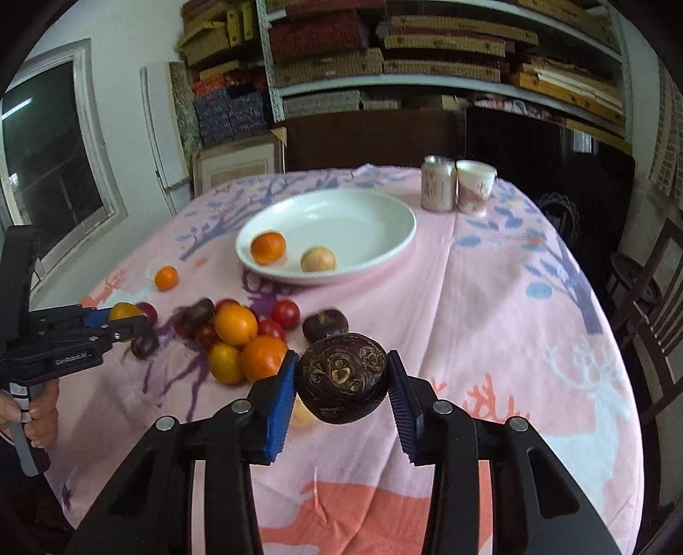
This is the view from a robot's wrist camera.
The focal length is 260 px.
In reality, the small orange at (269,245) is 2 in wide.
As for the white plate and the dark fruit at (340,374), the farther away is the white plate.
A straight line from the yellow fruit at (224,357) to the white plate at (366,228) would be 11 in long.
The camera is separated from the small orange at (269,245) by 12 in.
